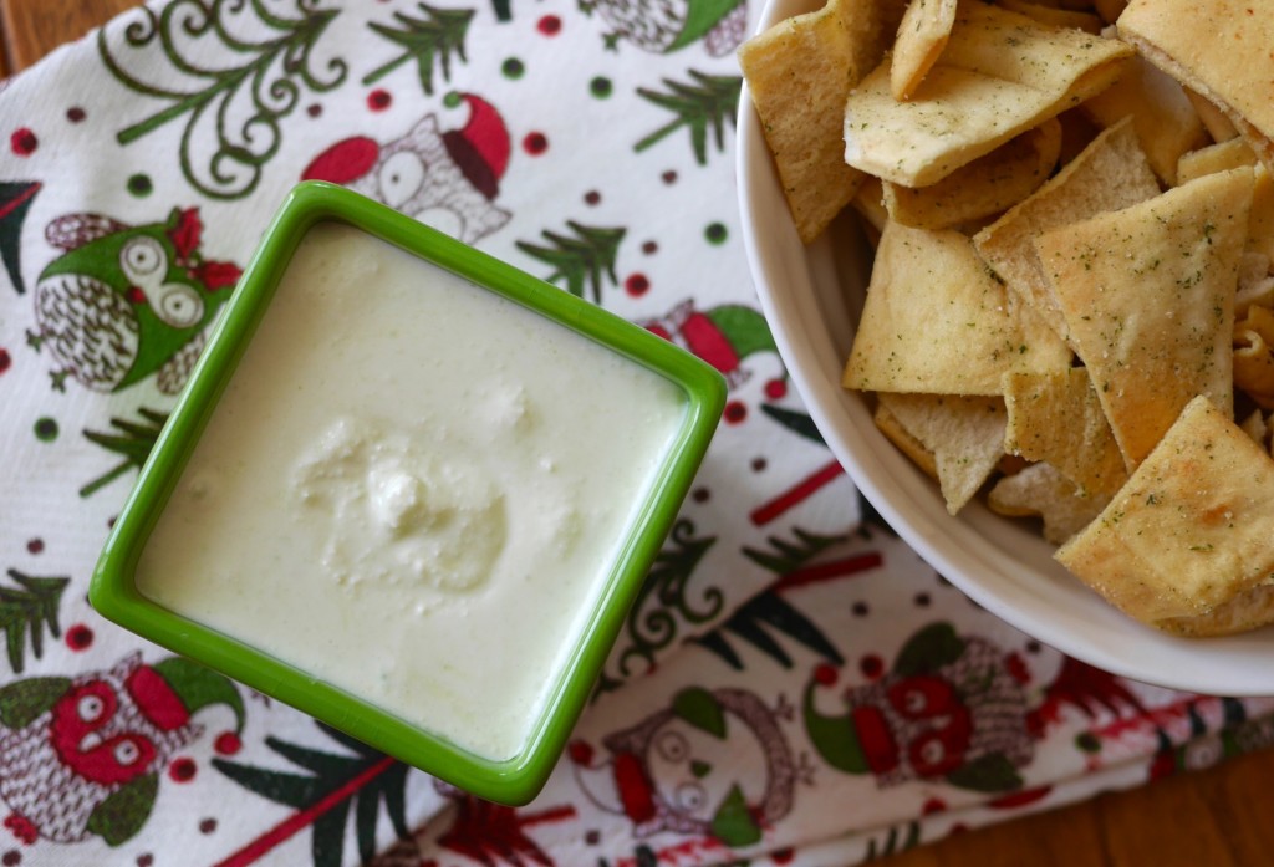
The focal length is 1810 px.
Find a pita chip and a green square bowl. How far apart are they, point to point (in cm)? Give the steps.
Pita chip: pixel (1153, 301), depth ≈ 34.6 cm
Green square bowl: pixel (294, 676), depth ≈ 35.8 cm
Gap in the image plane ≈ 18.2 cm
Depth gap = 35.8 − 34.6 = 1.2 cm
Distance = √(gap in the image plane² + depth gap²) = √(18.2² + 1.2²) = 18.2 cm
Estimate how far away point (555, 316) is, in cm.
36.3
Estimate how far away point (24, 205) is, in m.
0.418
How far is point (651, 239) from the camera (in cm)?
41.8
